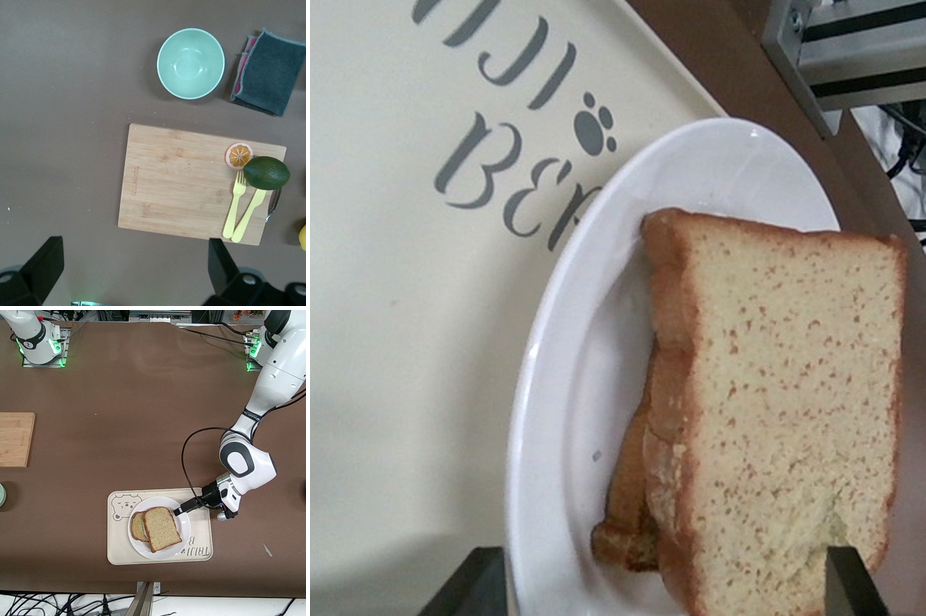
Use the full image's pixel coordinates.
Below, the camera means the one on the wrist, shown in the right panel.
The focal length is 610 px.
Looking at the image, does the plate seen at x=566, y=421 sit to the right of the end effector?
Answer: No.
Looking at the image, does the top slice seen at x=789, y=421 sit to the right of the end effector?
Answer: Yes.
Along the approach direction, how far is the plate seen at x=566, y=421 past the fingertips (centimeters)?
Answer: 3.2cm.
